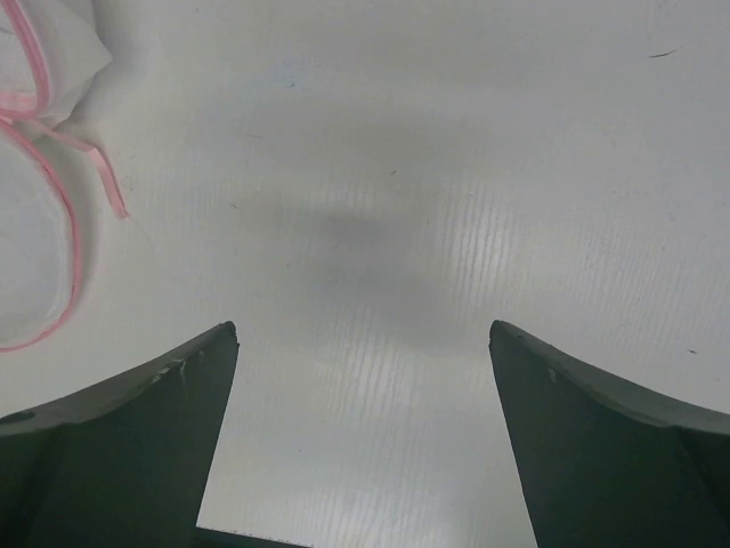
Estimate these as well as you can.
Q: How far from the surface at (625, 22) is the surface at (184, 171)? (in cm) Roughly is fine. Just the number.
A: 27
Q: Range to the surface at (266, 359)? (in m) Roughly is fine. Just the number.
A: 0.28
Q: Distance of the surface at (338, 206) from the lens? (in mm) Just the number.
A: 267
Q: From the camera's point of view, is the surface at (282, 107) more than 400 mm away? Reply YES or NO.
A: NO
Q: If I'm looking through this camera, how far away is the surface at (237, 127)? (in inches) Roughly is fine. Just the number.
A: 10
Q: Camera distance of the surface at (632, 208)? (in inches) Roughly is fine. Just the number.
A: 10
